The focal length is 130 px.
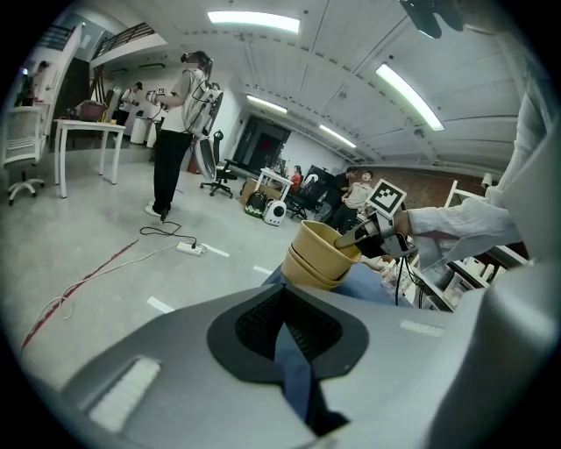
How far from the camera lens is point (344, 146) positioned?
3998mm

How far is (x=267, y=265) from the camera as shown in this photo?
4.109 ft

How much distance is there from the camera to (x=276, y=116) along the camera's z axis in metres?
3.898

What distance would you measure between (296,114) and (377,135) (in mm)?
2444

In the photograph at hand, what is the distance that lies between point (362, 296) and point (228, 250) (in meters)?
1.156

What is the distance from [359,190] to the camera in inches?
84.50

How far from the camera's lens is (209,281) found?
2.654 ft

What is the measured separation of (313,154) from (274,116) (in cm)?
195.8

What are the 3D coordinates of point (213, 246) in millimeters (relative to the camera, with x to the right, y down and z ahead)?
(-637, 226, 1121)

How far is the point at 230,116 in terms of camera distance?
310.9 centimetres

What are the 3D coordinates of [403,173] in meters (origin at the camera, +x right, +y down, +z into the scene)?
(3.098, -1.264, 2.604)

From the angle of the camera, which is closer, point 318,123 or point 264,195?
point 264,195

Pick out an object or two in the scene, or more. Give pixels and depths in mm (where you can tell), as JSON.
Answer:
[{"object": "floor", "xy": [106, 229]}, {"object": "power strip", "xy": [190, 248], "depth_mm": 930}, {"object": "nested containers", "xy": [322, 257], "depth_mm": 199}]

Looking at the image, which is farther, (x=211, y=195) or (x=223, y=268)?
(x=211, y=195)

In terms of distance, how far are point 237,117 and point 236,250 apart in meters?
4.471

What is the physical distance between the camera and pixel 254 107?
12.251 feet

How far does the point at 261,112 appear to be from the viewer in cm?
378.5

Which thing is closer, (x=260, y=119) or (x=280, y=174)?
(x=280, y=174)
